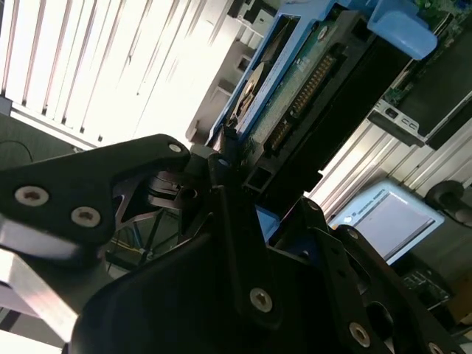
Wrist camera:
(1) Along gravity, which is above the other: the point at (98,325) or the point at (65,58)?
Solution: point at (98,325)
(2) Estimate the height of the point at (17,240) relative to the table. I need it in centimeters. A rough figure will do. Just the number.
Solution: 53
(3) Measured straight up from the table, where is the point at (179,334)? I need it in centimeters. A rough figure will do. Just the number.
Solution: 54
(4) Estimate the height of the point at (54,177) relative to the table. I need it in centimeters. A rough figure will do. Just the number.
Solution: 51
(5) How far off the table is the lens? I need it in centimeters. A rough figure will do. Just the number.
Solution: 57
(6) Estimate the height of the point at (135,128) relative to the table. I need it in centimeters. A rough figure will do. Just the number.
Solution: 0
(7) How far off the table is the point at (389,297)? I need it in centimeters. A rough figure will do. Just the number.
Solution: 51
